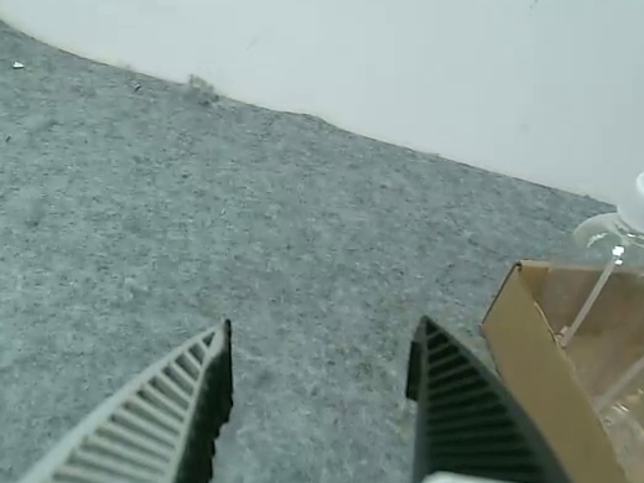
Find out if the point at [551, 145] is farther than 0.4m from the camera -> Yes
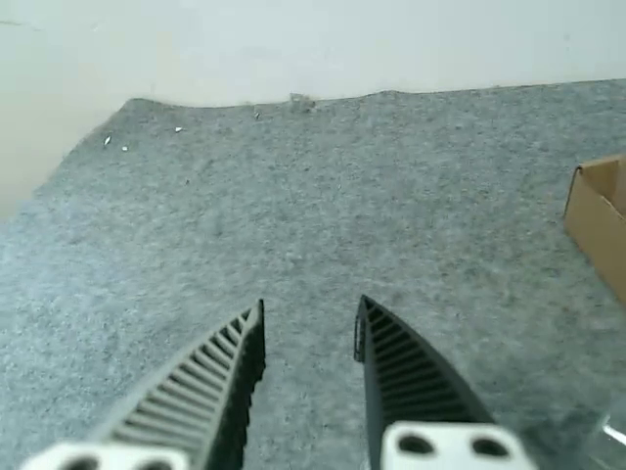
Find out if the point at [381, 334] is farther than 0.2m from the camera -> No
